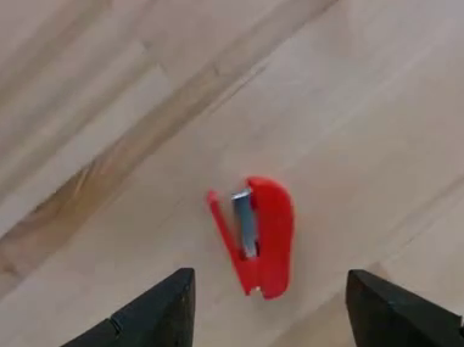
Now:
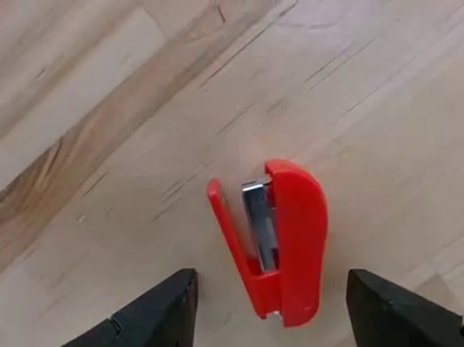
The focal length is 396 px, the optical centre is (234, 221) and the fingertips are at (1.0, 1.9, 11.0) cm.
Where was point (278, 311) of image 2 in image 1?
[259, 287]
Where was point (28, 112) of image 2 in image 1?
[69, 140]
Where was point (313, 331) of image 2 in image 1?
[287, 306]
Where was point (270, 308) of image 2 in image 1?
[253, 285]
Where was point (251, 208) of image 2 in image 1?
[239, 212]
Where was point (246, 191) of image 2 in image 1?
[235, 199]
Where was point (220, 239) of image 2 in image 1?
[215, 234]
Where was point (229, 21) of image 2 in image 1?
[222, 74]
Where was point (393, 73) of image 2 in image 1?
[345, 108]
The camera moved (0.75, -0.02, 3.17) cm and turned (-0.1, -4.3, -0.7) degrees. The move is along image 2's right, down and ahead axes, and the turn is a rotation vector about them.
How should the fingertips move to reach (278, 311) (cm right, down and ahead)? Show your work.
Same point in image 1: (259, 287)
Lens distortion: small
Corrected for the turn = (259, 287) rotated by (0.1, 4.3, 0.7) degrees = (288, 287)
Disparity in y = 287 - 311 = -24 px
Pixels from centre = 287 - 221 = 66 px
Depth = (focal length * move down - pixels from centre * move ahead) / disparity = (396 * (-0.02) - 66 * 3.17) / (-24) = (-7.92 - 209.22) / (-24) = -217.14 / (-24) = 9.0 cm
Right of the camera = (x - centre x) * depth / focal length = (278 - 234) * 9.0 / 396 = 1.0 cm
Down from the camera = (y - centre y) * depth / focal length = (311 - 221) * 9.0 / 396 = 2.0 cm
Offset = (right, down, depth) - fingertips = (1.0, 2.0, 9.0) - (1.0, 1.9, 11.0) = (0.0, 0.1, -2.0) cm
If I closed now, would that point be between the fingertips? yes
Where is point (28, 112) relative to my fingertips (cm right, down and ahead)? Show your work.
Same point in image 1: (69, 140)
Lens distortion: small
Corrected for the turn = (69, 140) rotated by (0.1, 4.3, 0.7) degrees = (104, 140)
Disparity in x = 104 - 28 = 76 px
Pixels from centre = 104 - 234 = -130 px
Depth = (focal length * move right - pixels from centre * move ahead) / disparity = (396 * 0.75 - (-130) * 3.17) / 76 = (297 - (-412.1)) / 76 = 709.1 / 76 = 9.3 cm
Right of the camera = (x - centre x) * depth / focal length = (28 - 234) * 9.3 / 396 = -4.8 cm
Down from the camera = (y - centre y) * depth / focal length = (112 - 221) * 9.3 / 396 = -2.6 cm
Offset = (right, down, depth) - fingertips = (-4.8, -2.6, 9.3) - (1.0, 1.9, 11.0) = (-5.8, -4.5, -1.7) cm
If I closed now, would that point be between the fingertips? no
